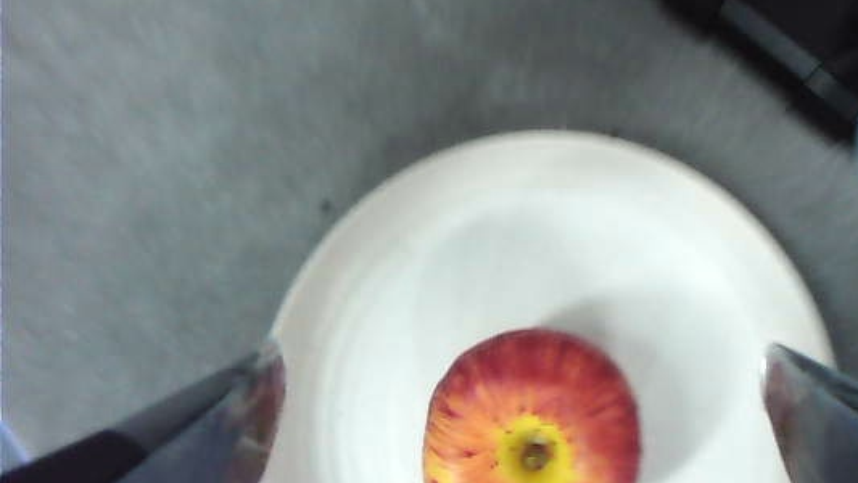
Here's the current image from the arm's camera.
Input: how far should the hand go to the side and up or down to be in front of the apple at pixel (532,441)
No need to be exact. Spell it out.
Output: right by zero centimetres and down by six centimetres
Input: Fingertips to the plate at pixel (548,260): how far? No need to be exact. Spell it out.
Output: fifteen centimetres
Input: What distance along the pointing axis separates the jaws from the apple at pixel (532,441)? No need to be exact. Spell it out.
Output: six centimetres
